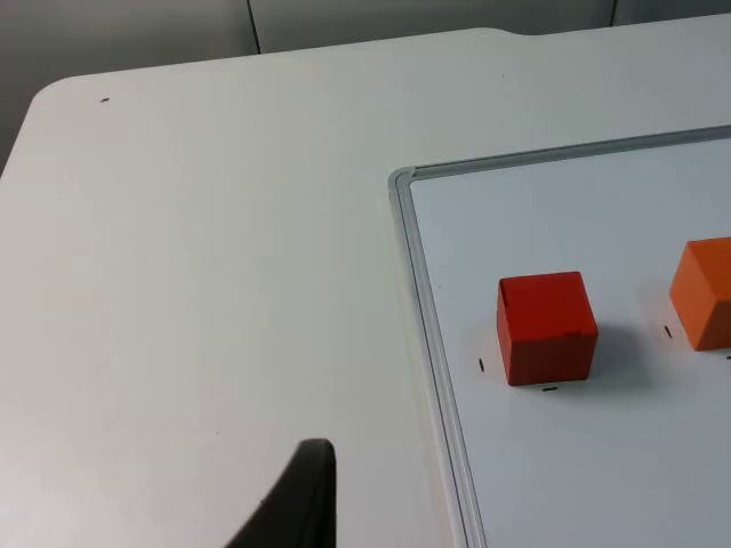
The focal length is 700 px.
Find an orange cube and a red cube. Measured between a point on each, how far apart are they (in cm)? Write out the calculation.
Orange cube: pixel (706, 292), depth ≈ 42.7 cm
Red cube: pixel (546, 325), depth ≈ 41.2 cm
Gap across the image ≈ 10.2 cm
Depth gap = 42.7 − 41.2 = 1.5 cm
Total distance = √(gap across the image² + depth gap²) = √(10.2² + 1.5²) = 10.3 cm
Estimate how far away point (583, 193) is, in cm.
56.3
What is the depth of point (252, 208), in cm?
59.0
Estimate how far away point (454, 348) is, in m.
0.473
